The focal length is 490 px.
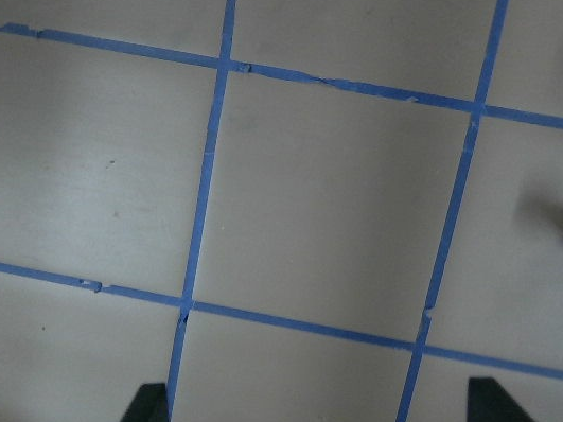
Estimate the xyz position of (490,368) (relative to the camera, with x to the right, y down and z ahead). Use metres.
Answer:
(0.209, 0.158, 0.491)

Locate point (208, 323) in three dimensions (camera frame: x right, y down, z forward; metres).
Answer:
(-0.075, 0.116, 0.503)

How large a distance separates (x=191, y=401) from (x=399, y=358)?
0.222m

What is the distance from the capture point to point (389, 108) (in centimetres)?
45.6

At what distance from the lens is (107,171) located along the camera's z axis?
483 mm

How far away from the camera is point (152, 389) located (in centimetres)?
14.0

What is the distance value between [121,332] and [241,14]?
339 millimetres

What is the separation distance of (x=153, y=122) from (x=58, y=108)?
9.4 centimetres

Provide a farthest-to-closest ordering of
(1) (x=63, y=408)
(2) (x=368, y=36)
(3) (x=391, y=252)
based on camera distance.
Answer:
(1) (x=63, y=408), (3) (x=391, y=252), (2) (x=368, y=36)

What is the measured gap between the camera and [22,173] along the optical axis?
489 millimetres

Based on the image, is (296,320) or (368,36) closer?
(368,36)

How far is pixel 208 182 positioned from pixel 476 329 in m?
0.302

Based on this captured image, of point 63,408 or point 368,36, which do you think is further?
point 63,408

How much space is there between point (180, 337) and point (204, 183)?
16.3 centimetres

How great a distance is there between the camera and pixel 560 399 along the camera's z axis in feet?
1.612

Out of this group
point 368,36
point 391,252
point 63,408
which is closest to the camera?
point 368,36

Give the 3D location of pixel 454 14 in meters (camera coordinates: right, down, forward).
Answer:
(0.155, -0.177, 0.439)

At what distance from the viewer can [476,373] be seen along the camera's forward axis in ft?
1.618

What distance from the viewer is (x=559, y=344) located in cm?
48.2

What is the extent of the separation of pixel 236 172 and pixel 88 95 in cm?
16.1

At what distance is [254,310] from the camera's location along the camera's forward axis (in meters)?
0.497

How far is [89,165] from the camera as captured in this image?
0.483 meters
